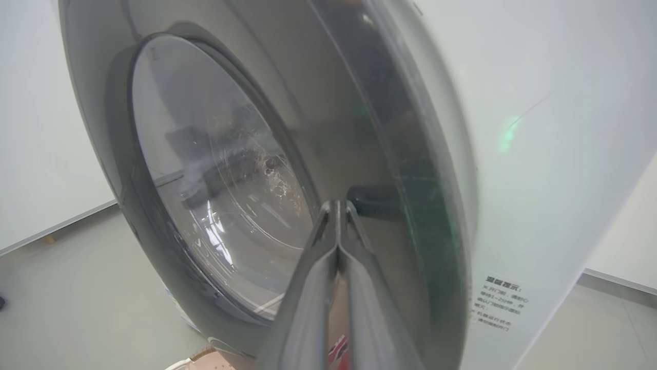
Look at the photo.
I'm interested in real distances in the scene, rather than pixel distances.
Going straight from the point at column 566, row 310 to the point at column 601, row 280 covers 5 in.
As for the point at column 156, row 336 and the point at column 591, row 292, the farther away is the point at column 591, row 292.
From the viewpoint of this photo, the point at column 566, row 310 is 27 in away.
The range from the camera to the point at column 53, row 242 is 32 in.
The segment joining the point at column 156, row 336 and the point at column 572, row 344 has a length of 40 in.
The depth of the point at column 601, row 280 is 26 in.
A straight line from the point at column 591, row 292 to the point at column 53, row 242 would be 68 in long.
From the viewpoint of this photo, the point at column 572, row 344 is 24 in away.
